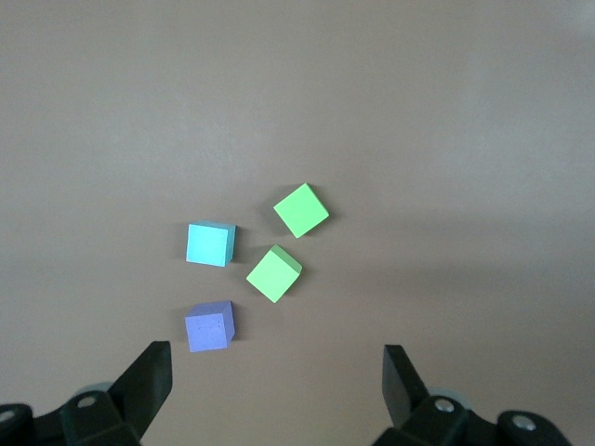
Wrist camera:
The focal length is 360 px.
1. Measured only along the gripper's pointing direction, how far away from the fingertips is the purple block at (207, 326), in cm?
Approx. 39.5 centimetres
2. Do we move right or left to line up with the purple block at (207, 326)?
Left
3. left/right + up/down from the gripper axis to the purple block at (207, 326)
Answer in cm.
13.7 centimetres to the left, 13.1 centimetres down
